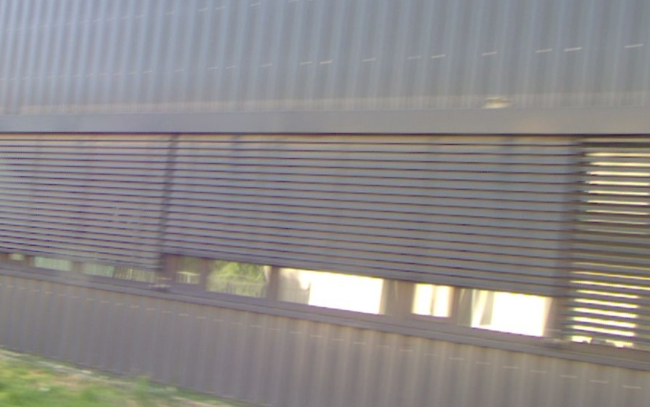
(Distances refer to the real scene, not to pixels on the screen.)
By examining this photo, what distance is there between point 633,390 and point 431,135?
7.97 feet

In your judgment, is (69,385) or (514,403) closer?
(514,403)

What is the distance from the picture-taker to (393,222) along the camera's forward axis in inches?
273

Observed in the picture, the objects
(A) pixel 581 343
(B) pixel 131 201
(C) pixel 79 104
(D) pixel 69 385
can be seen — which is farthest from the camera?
(C) pixel 79 104

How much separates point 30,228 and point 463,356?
504cm

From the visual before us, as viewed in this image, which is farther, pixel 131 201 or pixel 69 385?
pixel 131 201

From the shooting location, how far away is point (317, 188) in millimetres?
7230

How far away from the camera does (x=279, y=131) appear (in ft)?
24.3

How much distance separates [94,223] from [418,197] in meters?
3.57

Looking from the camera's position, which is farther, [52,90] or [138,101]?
[52,90]

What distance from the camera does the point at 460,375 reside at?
6.59m

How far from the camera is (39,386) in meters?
7.03

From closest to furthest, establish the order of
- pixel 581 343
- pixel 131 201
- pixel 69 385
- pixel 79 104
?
pixel 581 343, pixel 69 385, pixel 131 201, pixel 79 104

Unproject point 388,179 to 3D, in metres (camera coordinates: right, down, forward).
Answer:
(0.52, -0.19, 6.98)

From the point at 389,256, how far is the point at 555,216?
1310 millimetres

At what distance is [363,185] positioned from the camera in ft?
23.5

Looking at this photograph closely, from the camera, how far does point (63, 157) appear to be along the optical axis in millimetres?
8512

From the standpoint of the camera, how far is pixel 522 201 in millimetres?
6570

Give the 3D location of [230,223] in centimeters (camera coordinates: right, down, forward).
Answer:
(-92, 18, 754)

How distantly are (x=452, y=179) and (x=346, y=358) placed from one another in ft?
5.68

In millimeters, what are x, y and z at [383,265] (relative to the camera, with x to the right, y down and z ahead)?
(484, 520, 6896)

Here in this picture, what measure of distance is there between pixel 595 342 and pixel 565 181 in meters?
1.20

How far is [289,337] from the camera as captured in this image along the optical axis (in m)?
7.26
